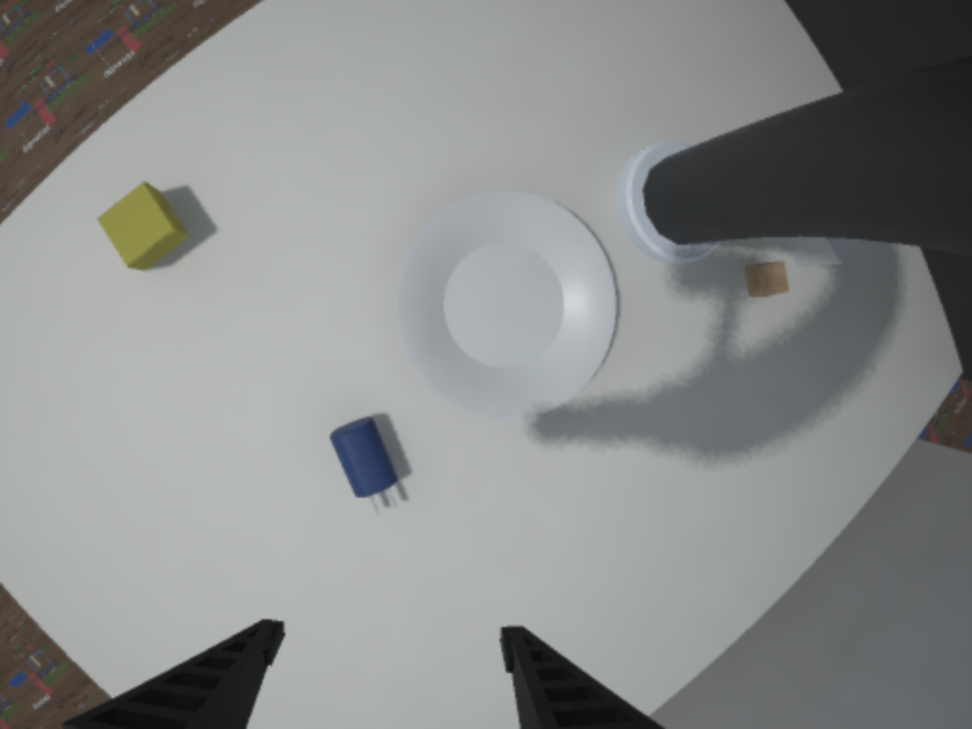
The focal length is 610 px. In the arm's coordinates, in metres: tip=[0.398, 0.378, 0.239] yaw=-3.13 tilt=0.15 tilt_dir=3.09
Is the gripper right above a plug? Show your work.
Plug: pixel (365, 459)
Spot straight below the gripper: (361, 448)
Gap right in the picture ≈ 0.002 m
Gap up in the picture ≈ -0.007 m
Picture right, in the arm's axes = (cos(yaw), sin(yaw)) = (cos(-3.13), sin(-3.13)) = (-1.000, -0.012)
Picture up, in the arm's axes = (-sin(yaw), cos(yaw)) = (0.012, -1.000)
Move = gap right × picture right + gap up × picture up = 0.002 × (-1.000, -0.012) + (-0.007) × (0.012, -1.000) = (-0.002, 0.007) m
New position = tip + move = (0.398, 0.378) + (-0.002, 0.007) = (0.396, 0.385) m
Length of the move = √((-0.002)² + 0.007²) = 0.007 m
Lined up (within 0.02 m)? 0.007 < 0.02, so yes
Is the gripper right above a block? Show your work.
Block: pixel (143, 226)
Spot straight below the gripper: (361, 448)
Gap right in the picture ≈ -0.133 m
Gap up in the picture ≈ 0.140 m
Picture right, in the arm's axes = (cos(yaw), sin(yaw)) = (cos(-3.13), sin(-3.13)) = (-1.000, -0.012)
Picture up, in the arm's axes = (-sin(yaw), cos(yaw)) = (0.012, -1.000)
Move = gap right × picture right + gap up × picture up = -0.133 × (-1.000, -0.012) + 0.140 × (0.012, -1.000) = (0.135, -0.138) m
New position = tip + move = (0.398, 0.378) + (0.135, -0.138) = (0.533, 0.240) m
Length of the move = √(0.135² + (-0.138)²) = 0.193 m
Lined up (within 0.02 m)? 0.193 ≥ 0.02, so no
